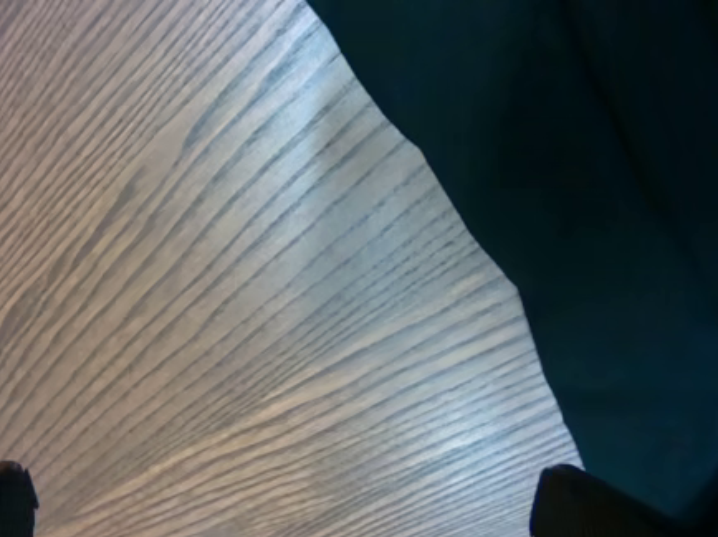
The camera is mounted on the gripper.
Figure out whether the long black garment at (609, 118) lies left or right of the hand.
right
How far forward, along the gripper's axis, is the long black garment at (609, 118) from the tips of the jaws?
roughly 98 mm
